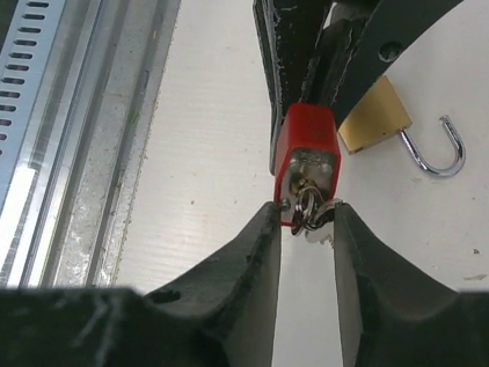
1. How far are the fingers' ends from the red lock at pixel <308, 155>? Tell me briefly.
From the end effector fingertips to the red lock at pixel <308, 155> it is 0.020 m.
